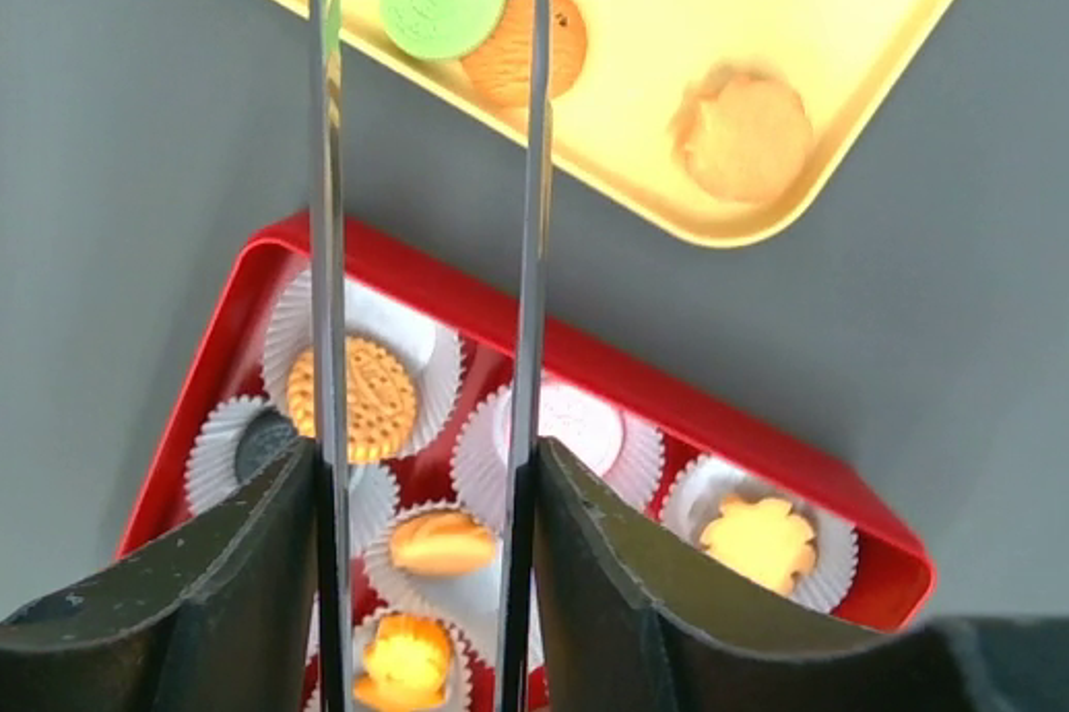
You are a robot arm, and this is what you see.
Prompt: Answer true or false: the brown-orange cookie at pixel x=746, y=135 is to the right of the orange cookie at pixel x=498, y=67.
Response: true

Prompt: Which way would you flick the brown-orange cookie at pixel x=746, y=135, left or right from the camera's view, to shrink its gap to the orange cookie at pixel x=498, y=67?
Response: left

